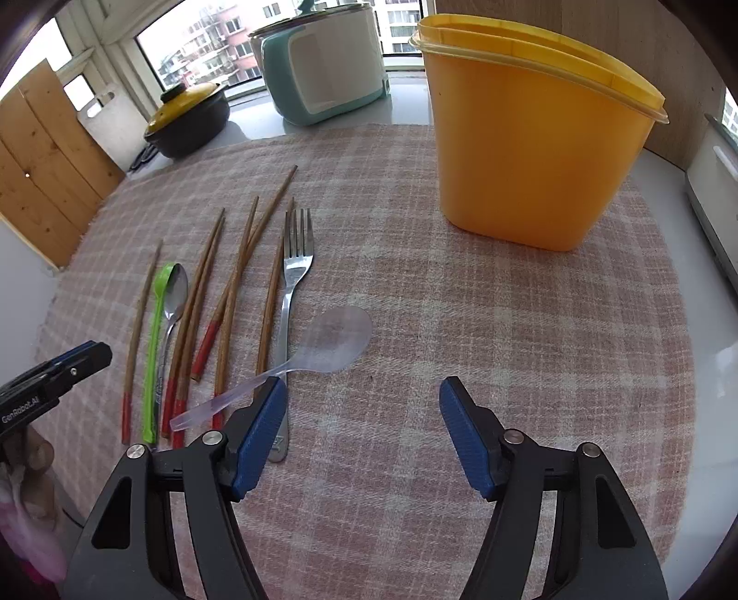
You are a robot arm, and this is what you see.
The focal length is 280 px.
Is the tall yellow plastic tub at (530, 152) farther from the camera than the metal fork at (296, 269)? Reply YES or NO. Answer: NO
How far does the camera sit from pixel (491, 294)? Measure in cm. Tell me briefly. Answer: Pixel (491, 294) sits 17.0 centimetres from the camera.
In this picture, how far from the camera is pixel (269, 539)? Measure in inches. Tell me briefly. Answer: Looking through the camera, pixel (269, 539) is about 4.9 inches away.
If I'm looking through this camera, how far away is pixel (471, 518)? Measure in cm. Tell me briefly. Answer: Measured from the camera, pixel (471, 518) is 11.5 centimetres away.
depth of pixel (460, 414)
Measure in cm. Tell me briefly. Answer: From the lens, pixel (460, 414) is about 8.7 centimetres away.
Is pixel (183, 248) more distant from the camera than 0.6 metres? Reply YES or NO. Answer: NO
